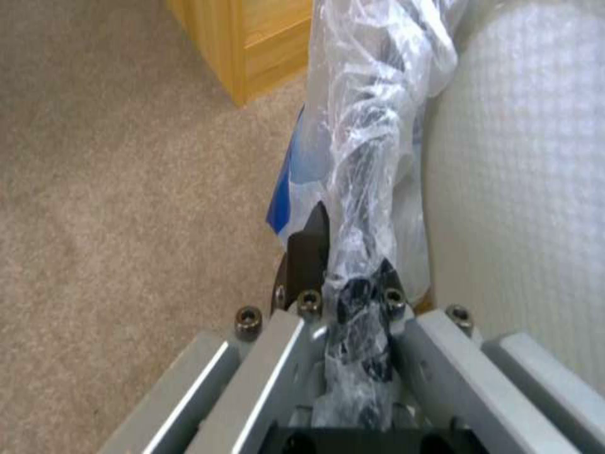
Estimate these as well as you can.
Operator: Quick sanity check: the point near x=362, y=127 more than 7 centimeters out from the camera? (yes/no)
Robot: yes
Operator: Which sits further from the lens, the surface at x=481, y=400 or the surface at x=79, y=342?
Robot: Farther: the surface at x=79, y=342
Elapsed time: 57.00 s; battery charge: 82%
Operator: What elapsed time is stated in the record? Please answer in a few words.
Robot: 57.00 s
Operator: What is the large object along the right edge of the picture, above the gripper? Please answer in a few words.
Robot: A roll of bubble wrap
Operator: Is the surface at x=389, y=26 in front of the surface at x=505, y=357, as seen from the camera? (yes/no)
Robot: no
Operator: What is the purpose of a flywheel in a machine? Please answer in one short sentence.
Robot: A flywheel stores rotational energy and helps to keep the machine's speed steady.
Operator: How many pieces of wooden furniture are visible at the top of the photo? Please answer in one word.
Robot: One
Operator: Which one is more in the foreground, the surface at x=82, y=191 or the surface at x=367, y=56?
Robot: The surface at x=367, y=56, by the look of it.
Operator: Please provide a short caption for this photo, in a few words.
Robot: Gripper grasping crinkled clear plastic
